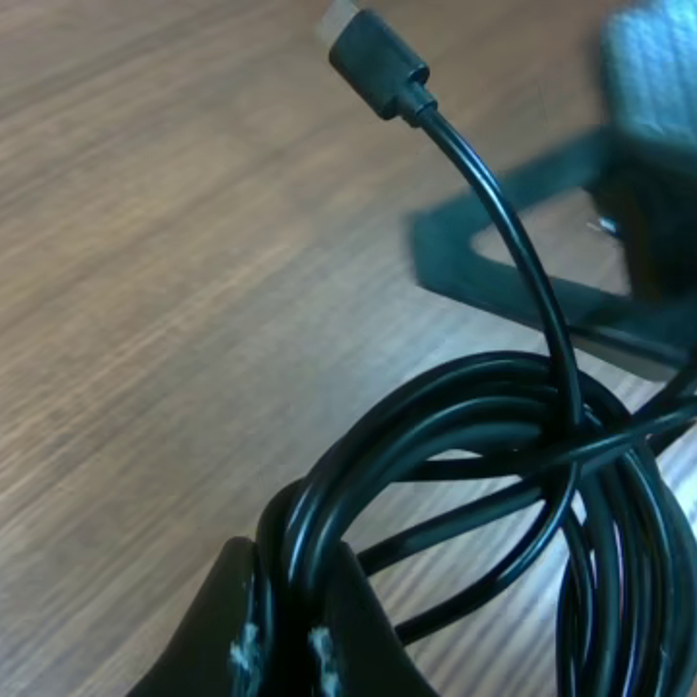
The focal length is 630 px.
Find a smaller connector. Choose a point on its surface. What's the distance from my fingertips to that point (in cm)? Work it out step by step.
Where the fingertips would meet: at (285, 572), depth ≈ 9.5 cm
Smaller connector: at (382, 68), depth ≈ 11.2 cm
Ahead = object depth − fingertip depth = 11.2 − 9.5 = 1.7 cm
Right of the fingertips ≈ 1.7 cm
Down from the fingertips ≈ -8.4 cm
Straight-line distance = √(ahead² + right² + down²) = √(1.7² + 1.7² + (-8.4)²) = 8.7 cm
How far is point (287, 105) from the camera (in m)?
0.368
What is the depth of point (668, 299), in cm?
14.3
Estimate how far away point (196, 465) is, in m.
0.268
